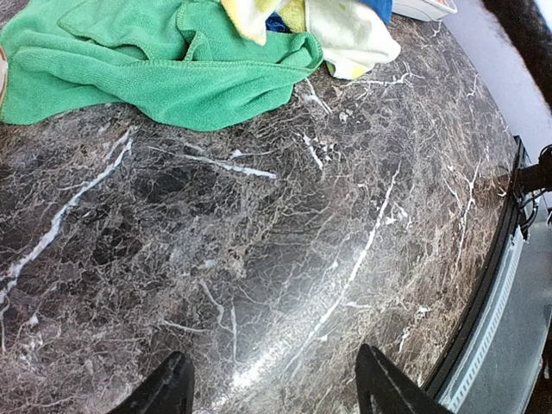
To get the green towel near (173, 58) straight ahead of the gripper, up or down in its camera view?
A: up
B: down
A

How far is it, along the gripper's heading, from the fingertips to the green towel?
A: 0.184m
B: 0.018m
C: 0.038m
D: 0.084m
A

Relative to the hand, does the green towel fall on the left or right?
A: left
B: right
A

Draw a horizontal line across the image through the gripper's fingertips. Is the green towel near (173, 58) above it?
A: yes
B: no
A

